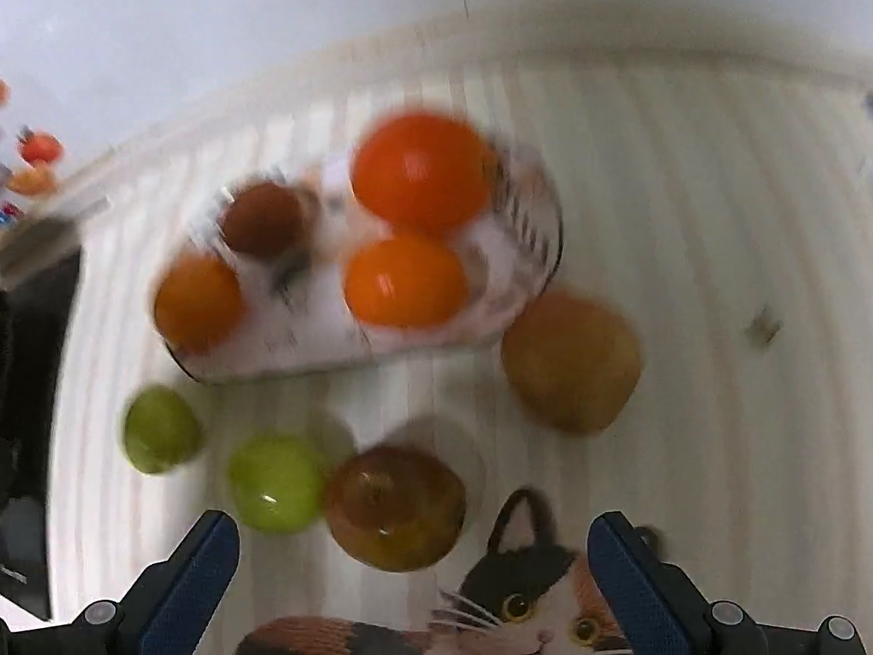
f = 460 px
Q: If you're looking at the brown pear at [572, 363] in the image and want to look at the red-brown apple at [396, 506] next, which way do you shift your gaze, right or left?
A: Left.
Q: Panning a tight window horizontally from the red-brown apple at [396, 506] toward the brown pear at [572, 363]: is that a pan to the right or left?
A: Right.
